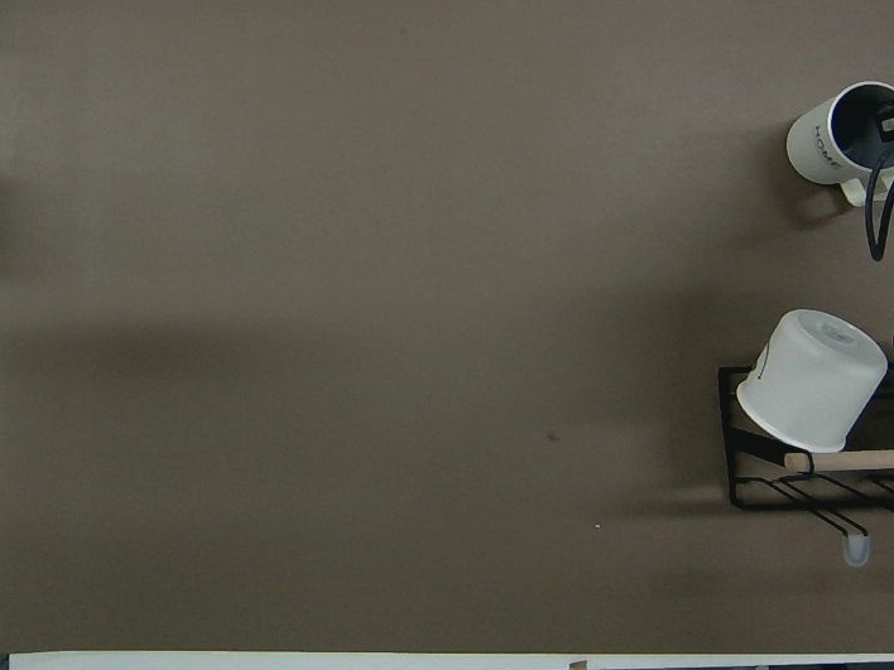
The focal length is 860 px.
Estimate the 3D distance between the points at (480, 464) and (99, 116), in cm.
51.1
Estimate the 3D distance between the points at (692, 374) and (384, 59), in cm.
43.4
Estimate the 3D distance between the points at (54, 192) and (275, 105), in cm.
23.5
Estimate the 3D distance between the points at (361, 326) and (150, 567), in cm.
30.1
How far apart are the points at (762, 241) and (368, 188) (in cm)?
39.1
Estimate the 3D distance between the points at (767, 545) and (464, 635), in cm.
29.9
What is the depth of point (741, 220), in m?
0.852
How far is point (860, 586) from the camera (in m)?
0.817
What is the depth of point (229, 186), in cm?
86.1
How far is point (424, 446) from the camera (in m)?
0.836
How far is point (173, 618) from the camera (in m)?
0.816
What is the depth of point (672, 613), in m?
0.816
